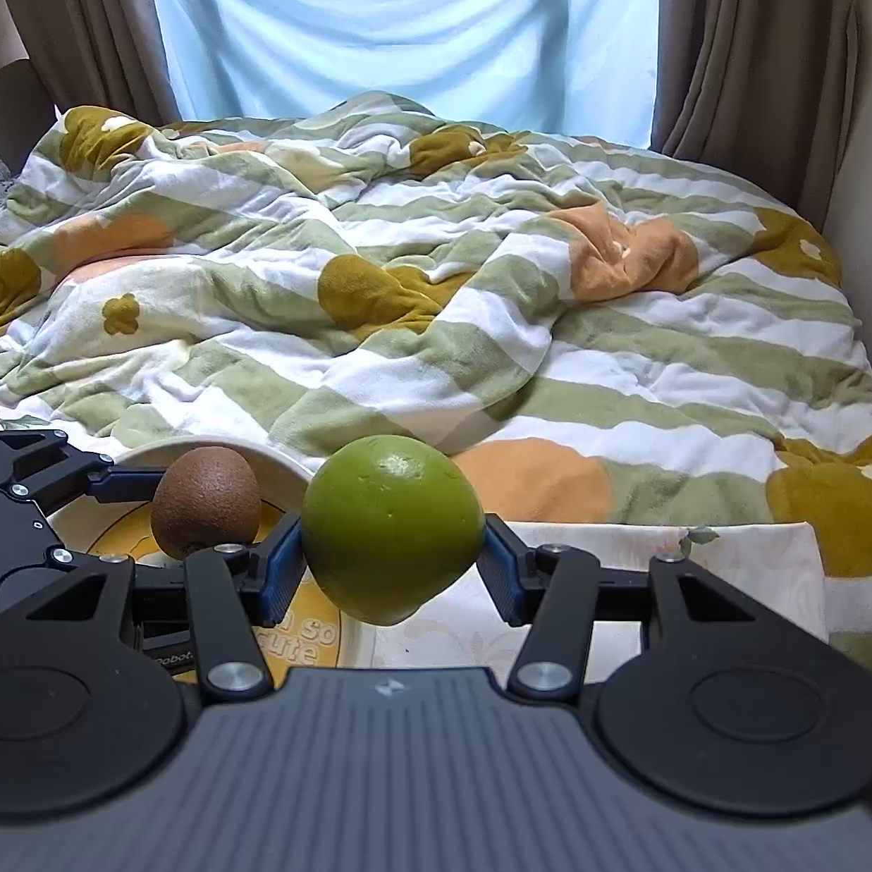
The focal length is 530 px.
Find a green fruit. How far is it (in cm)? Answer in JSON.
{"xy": [390, 514], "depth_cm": 11.2}
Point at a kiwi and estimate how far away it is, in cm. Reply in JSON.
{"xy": [206, 499], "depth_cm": 21.5}
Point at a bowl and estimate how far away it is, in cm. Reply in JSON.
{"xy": [316, 636], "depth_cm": 22.0}
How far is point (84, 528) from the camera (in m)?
0.254
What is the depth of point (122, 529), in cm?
26.4
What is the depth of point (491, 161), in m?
0.822
